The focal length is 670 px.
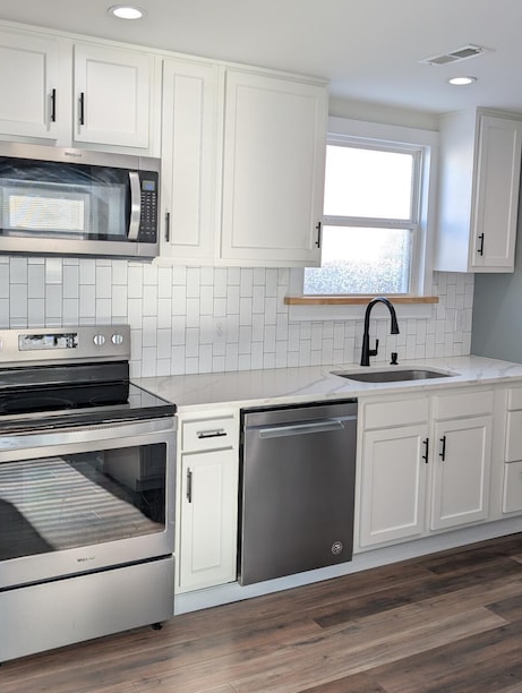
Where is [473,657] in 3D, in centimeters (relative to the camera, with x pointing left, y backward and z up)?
(-81, -270, -118)

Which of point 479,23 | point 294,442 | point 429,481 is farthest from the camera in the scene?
point 429,481

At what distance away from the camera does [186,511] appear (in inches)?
109

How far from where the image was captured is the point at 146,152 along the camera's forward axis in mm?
2812

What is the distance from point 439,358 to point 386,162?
126 centimetres

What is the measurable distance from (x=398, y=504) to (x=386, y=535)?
155 mm

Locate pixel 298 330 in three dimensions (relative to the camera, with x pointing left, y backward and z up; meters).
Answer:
(-0.20, -3.67, 0.09)

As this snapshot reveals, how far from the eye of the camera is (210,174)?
299cm

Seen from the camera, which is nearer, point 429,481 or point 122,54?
point 122,54

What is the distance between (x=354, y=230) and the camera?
3.91 m

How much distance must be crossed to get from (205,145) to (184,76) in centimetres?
31

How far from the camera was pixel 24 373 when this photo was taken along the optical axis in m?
2.82

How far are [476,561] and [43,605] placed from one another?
220 centimetres

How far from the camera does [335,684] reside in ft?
8.12

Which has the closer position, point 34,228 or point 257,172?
point 34,228

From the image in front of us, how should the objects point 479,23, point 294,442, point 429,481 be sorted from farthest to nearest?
1. point 429,481
2. point 294,442
3. point 479,23

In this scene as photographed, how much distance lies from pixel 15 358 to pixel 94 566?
0.91 metres

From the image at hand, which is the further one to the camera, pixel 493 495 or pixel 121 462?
pixel 493 495

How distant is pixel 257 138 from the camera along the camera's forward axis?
3.08m

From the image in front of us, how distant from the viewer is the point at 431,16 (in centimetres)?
232

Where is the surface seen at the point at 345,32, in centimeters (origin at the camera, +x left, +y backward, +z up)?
(-33, -251, 120)

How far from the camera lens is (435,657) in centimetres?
269

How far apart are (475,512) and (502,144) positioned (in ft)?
6.81
